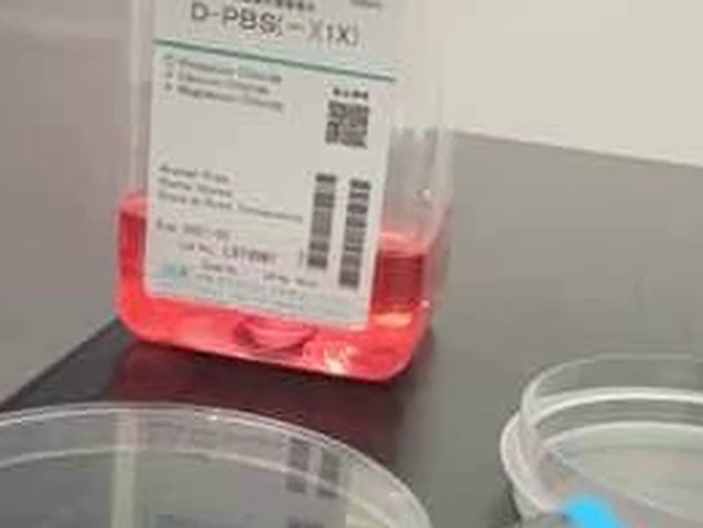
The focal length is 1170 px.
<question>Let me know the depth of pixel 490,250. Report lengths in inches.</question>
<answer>about 16.9 inches</answer>
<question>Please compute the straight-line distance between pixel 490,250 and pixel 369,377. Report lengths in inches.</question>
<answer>about 6.0 inches</answer>
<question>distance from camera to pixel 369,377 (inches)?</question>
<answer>about 11.4 inches</answer>
